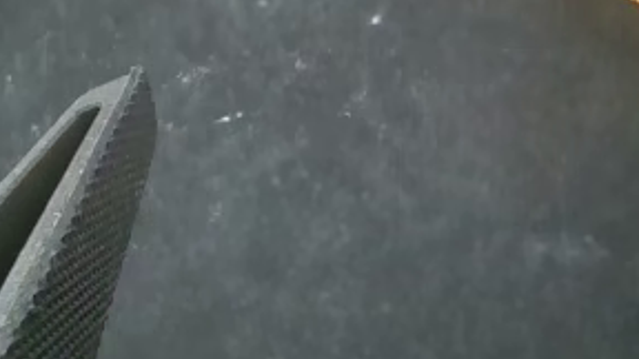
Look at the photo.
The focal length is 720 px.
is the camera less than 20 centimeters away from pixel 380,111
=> no
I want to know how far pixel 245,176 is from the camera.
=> 27.9 centimeters
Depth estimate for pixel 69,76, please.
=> 32.0 centimeters
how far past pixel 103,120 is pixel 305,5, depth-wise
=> 19.8 centimeters
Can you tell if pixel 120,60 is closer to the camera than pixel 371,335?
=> no
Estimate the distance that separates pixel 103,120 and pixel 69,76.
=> 22.7 centimeters
